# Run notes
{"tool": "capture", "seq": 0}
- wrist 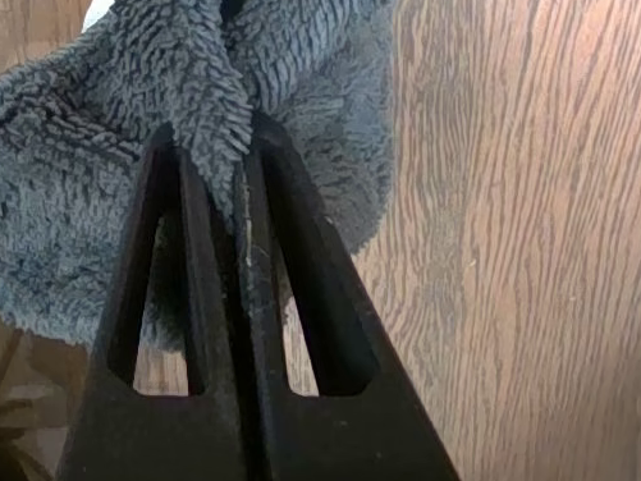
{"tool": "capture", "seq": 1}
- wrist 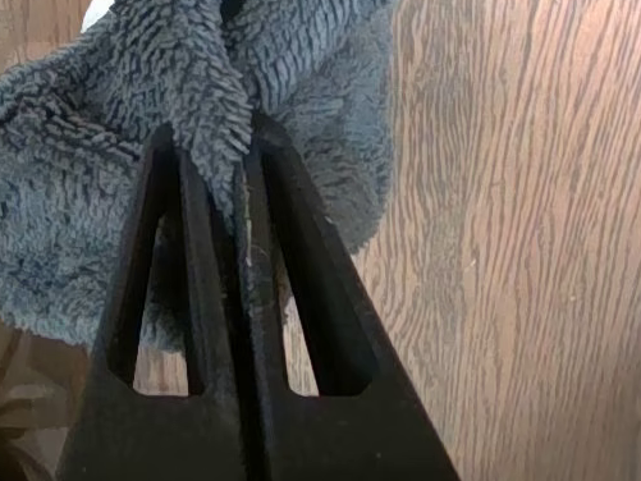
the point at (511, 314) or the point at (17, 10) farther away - the point at (511, 314)
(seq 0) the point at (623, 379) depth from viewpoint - 24.2 inches
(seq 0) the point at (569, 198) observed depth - 21.2 inches
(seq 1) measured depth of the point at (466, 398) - 23.7 inches
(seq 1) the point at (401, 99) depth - 19.1 inches
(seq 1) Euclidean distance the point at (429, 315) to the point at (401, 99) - 6.0 inches
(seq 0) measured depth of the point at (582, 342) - 23.4 inches
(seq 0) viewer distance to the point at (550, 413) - 24.4 inches
